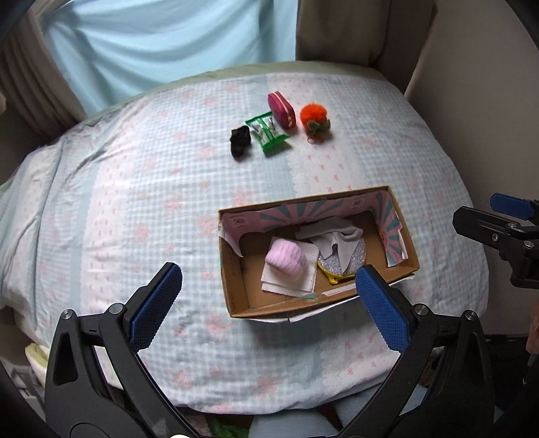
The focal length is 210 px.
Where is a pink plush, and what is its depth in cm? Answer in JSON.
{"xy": [285, 256], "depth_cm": 34.1}
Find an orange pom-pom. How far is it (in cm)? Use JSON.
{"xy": [313, 111], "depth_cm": 47.9}
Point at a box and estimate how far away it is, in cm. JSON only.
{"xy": [248, 228], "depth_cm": 39.8}
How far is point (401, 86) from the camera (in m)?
0.744
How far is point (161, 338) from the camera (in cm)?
31.9
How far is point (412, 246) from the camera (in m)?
0.293
